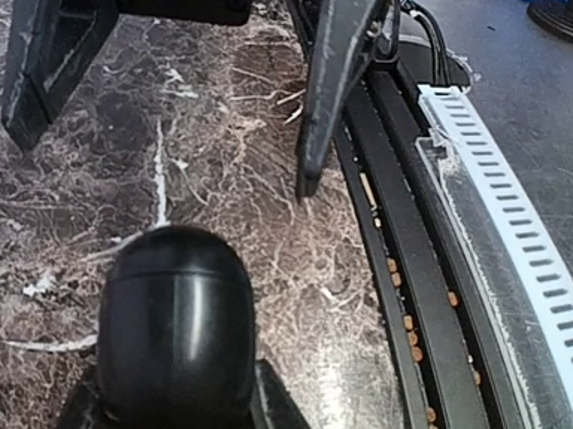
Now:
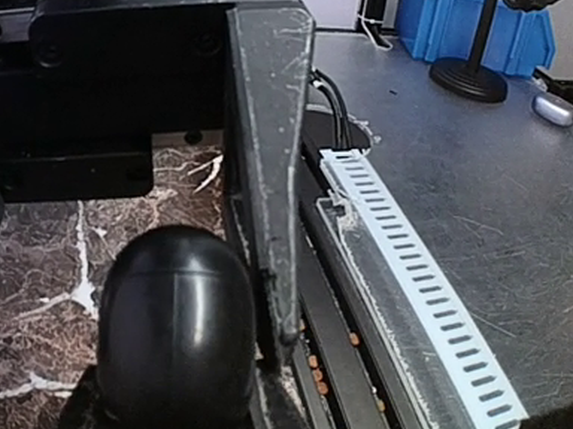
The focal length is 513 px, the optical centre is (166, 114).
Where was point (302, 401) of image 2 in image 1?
[395, 369]
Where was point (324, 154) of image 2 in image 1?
[422, 89]
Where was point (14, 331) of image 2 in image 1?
[80, 274]
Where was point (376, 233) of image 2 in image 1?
[479, 180]
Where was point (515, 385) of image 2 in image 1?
out of view
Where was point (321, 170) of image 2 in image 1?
[420, 107]
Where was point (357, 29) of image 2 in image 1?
out of view
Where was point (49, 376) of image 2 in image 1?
hidden
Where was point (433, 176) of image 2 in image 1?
[536, 122]
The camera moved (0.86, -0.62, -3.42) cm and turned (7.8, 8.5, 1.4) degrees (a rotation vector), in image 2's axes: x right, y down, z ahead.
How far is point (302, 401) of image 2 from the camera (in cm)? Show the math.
In image 1: (395, 369)
Lens distortion: too large to triangulate
Depth by eye ≈ 23.1 cm
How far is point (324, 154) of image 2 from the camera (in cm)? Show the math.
In image 1: (422, 89)
Lens distortion: too large to triangulate
Depth by eye ≈ 43.9 cm
